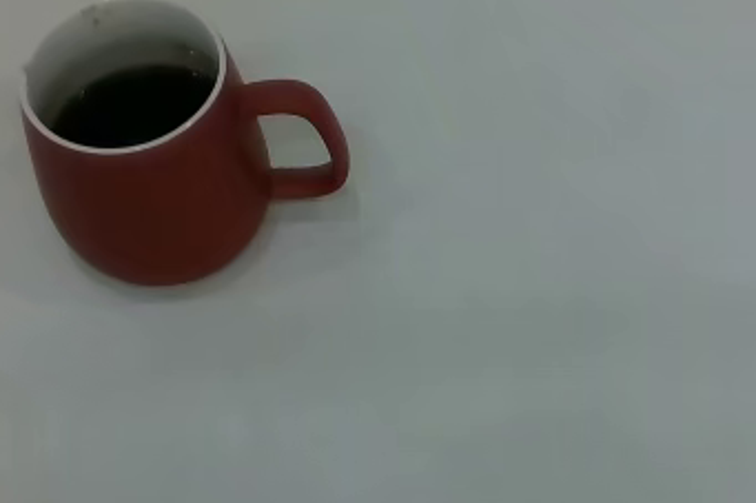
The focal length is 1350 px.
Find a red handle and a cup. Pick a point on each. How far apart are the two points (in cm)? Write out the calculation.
Red handle: pixel (262, 98), depth ≈ 54.0 cm
Cup: pixel (160, 211), depth ≈ 52.8 cm
Offset across the image ≈ 6.1 cm
Depth offset = 54.0 − 52.8 = 1.2 cm
Distance = √(offset across the image² + depth offset²) = √(6.1² + 1.2²) = 6.2 cm
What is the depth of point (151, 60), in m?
0.578
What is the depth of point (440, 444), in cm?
53.9
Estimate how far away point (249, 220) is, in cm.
57.1
